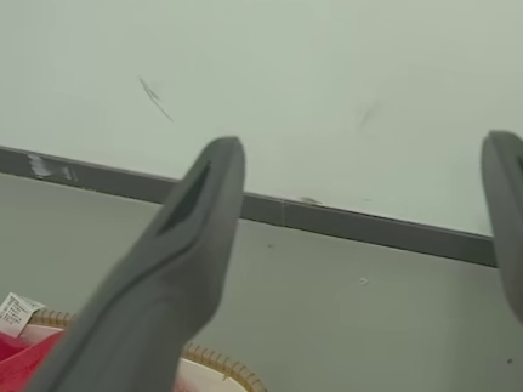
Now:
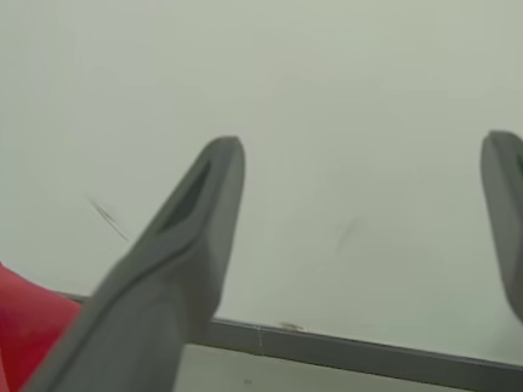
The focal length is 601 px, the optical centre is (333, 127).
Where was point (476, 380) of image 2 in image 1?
[469, 253]
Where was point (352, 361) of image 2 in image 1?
[362, 233]
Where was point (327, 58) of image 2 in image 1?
out of view
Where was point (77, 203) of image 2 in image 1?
[126, 81]
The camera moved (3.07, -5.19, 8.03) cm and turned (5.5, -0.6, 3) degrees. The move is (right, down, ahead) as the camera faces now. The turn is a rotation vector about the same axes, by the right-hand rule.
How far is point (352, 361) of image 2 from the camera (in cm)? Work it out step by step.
Same point in image 1: (362, 233)
Lens distortion: small
With the camera's turn undone = (362, 233) rotated by (-5.5, 0.6, -3) degrees = (376, 292)
Shift in y = 292 - 361 = -69 px
Pixels from centre = 292 - 127 = 165 px
Depth = (focal length · move down - pixels from centre · move ahead) / shift = (601 · (-5.19) - 165 · 8.03) / (-69) = (-3119.19 - 1324.95) / (-69) = -4444.14 / (-69) = 64.4 cm
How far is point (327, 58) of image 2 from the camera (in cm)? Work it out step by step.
Same point in image 1: out of view, so can't triangulate
Estimated depth ≈ 45.5 cm
